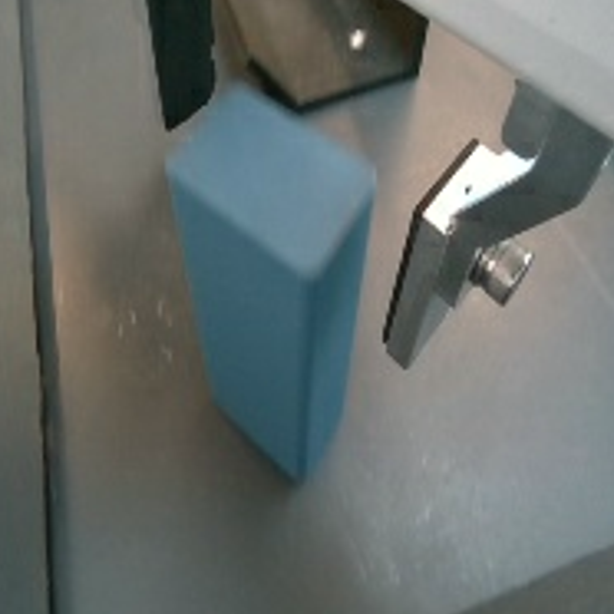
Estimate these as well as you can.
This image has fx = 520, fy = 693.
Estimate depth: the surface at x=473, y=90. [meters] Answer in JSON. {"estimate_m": 0.306}
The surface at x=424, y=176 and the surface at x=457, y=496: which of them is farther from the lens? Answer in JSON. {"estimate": "surface at x=424, y=176"}
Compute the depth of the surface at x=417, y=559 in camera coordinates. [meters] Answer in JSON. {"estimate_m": 0.192}
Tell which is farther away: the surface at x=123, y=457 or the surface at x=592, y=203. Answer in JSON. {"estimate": "surface at x=592, y=203"}
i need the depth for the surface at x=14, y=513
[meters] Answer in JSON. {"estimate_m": 0.174}
